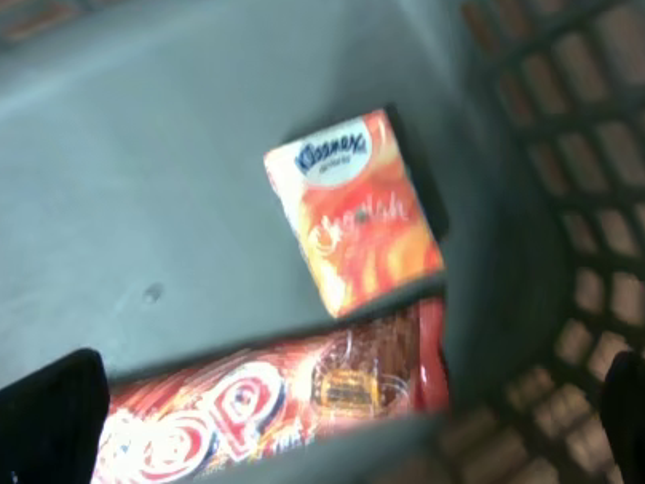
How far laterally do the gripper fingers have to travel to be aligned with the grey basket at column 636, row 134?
Right: 10.4 cm.
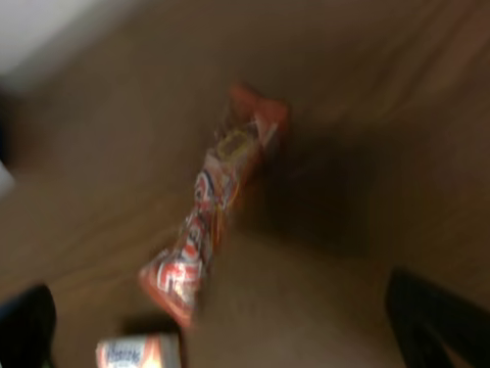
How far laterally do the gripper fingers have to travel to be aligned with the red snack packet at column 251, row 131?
Right: 3.2 cm.
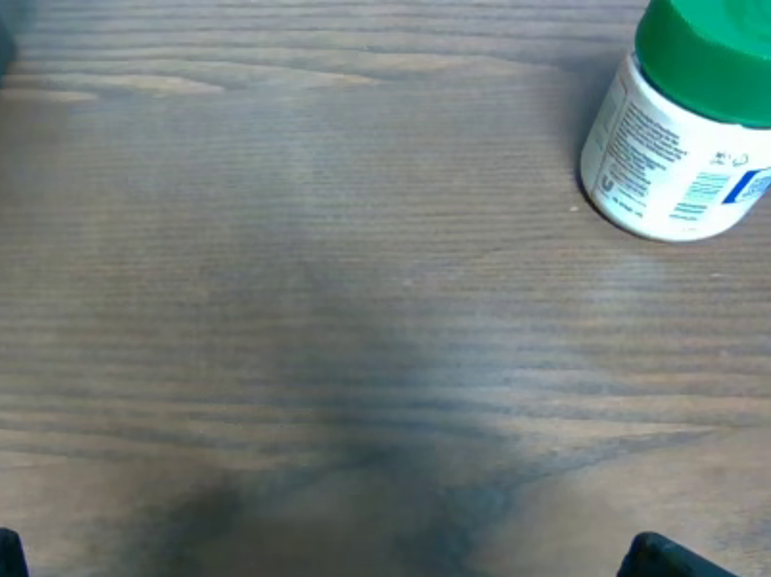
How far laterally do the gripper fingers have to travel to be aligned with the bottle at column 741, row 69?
Right: 12.3 cm.
